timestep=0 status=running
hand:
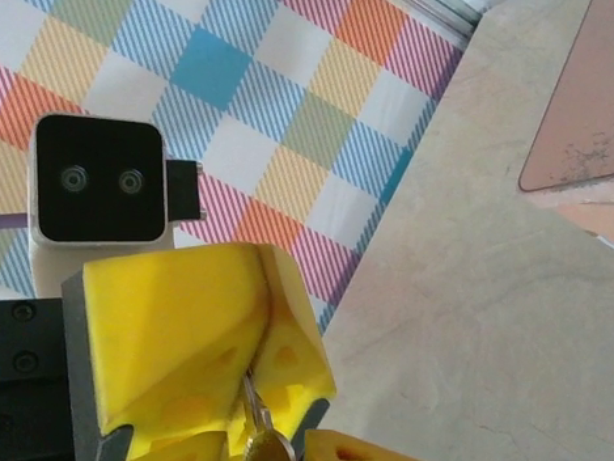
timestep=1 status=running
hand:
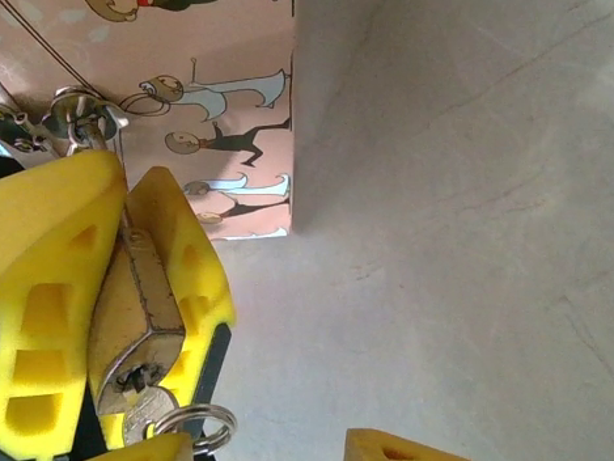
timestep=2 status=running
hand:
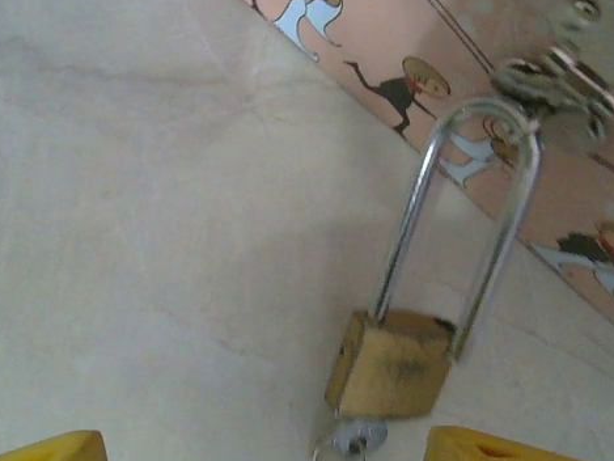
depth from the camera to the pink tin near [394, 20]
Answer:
Depth: 4.4 in.
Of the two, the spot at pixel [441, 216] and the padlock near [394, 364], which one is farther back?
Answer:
Probably the spot at pixel [441, 216].
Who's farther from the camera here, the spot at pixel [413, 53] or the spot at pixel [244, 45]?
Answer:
I'd go with the spot at pixel [244, 45].
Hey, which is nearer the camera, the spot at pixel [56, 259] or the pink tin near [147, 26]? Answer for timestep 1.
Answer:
Should be the spot at pixel [56, 259].
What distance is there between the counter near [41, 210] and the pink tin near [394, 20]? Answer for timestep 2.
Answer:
Somewhere around 4.1 in.
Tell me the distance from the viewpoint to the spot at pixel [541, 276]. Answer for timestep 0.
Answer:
It's about 15.8 in away.
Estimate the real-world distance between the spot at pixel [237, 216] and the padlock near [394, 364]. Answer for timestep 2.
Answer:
roughly 2.3 in
